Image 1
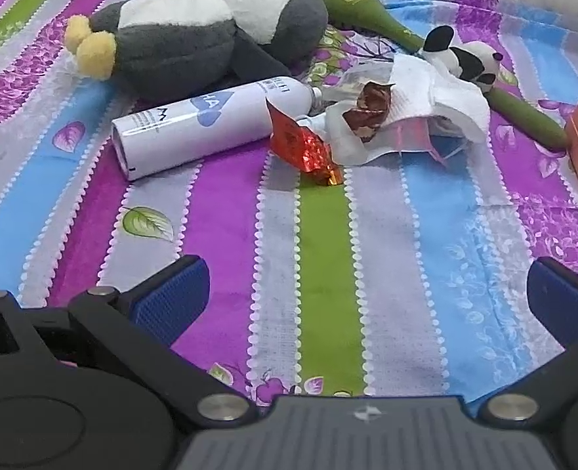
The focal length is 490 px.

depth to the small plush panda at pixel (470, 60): 20.7 inches.
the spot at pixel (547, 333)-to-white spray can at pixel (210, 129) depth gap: 4.0 inches.
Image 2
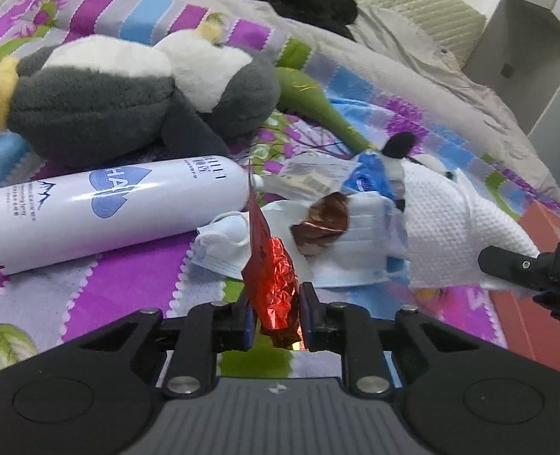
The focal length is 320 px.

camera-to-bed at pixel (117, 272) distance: 8.1 inches.
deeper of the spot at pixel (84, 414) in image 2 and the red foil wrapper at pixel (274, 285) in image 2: The red foil wrapper at pixel (274, 285) in image 2.
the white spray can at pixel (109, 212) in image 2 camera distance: 7.4 inches.
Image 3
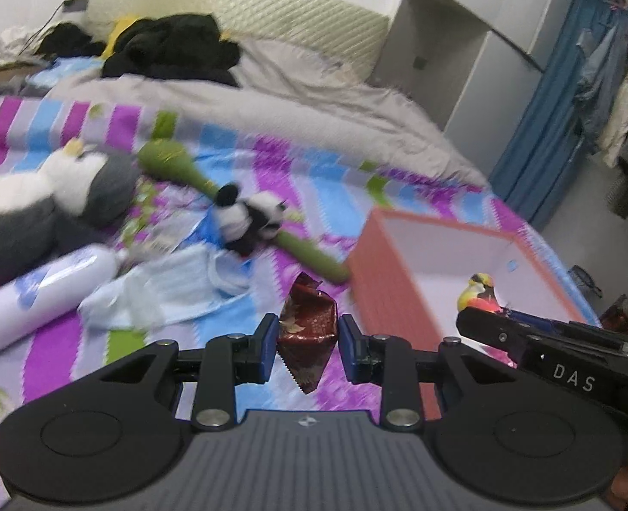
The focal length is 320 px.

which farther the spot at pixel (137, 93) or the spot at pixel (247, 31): The spot at pixel (247, 31).
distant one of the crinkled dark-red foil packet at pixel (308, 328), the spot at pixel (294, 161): The spot at pixel (294, 161).
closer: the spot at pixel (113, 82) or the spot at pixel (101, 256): The spot at pixel (101, 256).
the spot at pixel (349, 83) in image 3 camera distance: 43.8 inches.
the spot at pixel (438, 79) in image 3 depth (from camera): 71.8 inches.
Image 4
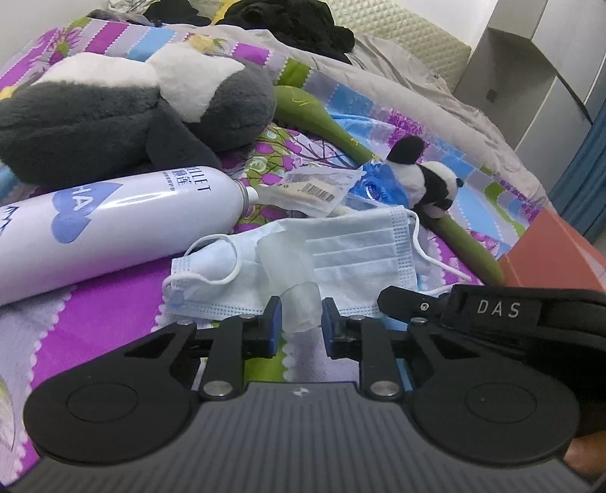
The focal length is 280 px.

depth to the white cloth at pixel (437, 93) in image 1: 18.2 inches.
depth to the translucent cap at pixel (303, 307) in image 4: 5.8 inches.
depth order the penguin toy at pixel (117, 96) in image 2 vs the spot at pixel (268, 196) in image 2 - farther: The spot at pixel (268, 196) in image 2.
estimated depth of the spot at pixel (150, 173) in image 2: 8.4 inches.
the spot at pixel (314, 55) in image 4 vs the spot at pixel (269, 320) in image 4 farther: The spot at pixel (314, 55) in image 4.
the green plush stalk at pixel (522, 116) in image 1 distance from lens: 21.3 inches.
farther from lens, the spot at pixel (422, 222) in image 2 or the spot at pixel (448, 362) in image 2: The spot at pixel (422, 222) in image 2.
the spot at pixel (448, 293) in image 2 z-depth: 12.3 inches.
